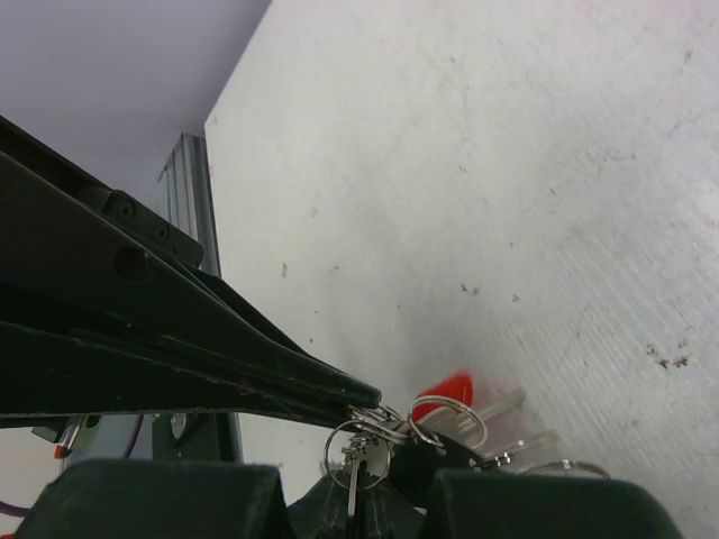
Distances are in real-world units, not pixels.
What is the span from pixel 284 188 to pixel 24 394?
0.274m

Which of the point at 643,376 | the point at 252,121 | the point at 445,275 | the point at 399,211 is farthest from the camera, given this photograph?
the point at 252,121

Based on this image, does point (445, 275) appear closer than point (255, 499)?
No

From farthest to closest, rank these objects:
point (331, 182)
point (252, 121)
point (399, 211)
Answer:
point (252, 121), point (331, 182), point (399, 211)

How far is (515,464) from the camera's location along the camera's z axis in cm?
16.1

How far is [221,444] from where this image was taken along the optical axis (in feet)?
1.074

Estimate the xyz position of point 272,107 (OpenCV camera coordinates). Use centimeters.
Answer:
(-7.6, -14.4, 39.4)

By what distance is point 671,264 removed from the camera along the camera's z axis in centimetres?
13.5

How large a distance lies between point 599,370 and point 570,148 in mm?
82

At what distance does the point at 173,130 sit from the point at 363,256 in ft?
1.421

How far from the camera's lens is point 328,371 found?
117 millimetres

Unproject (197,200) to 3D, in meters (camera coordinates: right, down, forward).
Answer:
(-0.176, -0.074, 0.484)

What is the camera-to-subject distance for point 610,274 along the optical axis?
0.148 m

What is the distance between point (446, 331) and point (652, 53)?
12.8cm

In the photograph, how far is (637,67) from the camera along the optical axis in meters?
0.154

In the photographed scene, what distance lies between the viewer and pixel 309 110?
13.27 inches

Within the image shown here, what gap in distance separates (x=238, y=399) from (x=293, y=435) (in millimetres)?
179

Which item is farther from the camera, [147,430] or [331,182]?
[147,430]

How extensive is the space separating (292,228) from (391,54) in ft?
0.439

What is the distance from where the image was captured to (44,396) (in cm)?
8.7

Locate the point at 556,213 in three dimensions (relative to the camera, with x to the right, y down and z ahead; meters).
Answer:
(0.075, -0.020, 0.167)

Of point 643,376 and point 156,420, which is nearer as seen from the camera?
point 643,376

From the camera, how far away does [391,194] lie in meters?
0.243
